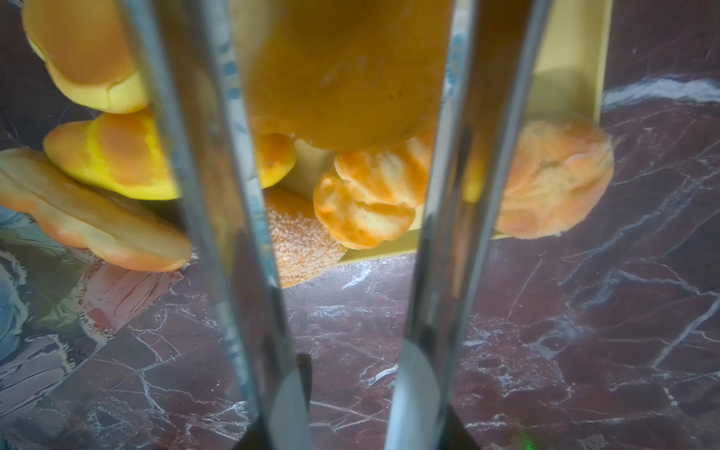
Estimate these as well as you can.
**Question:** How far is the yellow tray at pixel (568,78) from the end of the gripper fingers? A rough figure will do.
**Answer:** The Euclidean distance from the gripper fingertips to the yellow tray at pixel (568,78) is 18 centimetres.

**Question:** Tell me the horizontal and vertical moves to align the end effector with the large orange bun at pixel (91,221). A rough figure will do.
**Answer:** The in-plane displacement between the gripper axis and the large orange bun at pixel (91,221) amounts to 14 centimetres to the left and 3 centimetres up.

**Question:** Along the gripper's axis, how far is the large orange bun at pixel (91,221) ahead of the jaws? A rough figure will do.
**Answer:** Along the tool axis, the large orange bun at pixel (91,221) sits beyond the tool tip by 5 centimetres.

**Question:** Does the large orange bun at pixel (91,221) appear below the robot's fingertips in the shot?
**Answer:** No.

